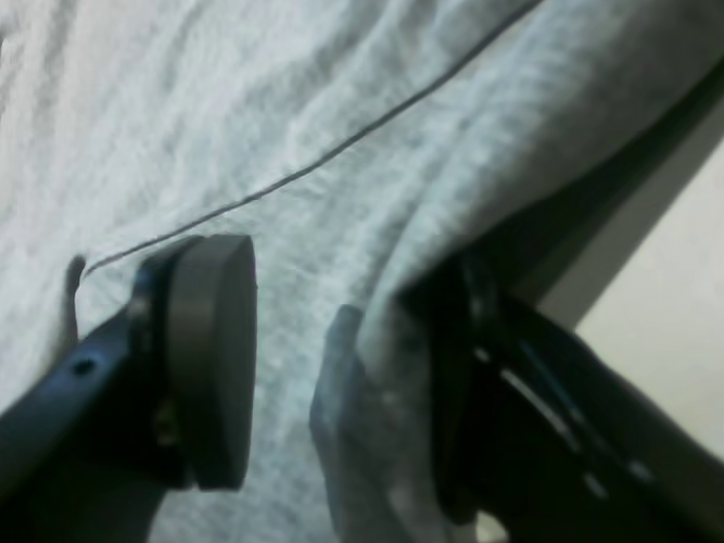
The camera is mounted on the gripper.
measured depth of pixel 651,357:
9.6 cm
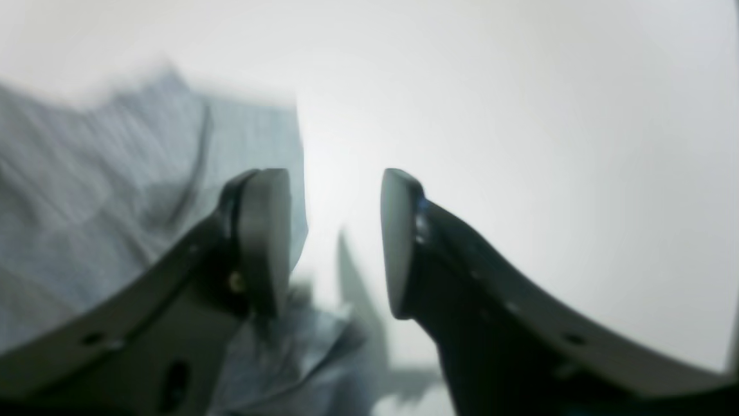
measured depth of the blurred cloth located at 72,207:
17.3 cm
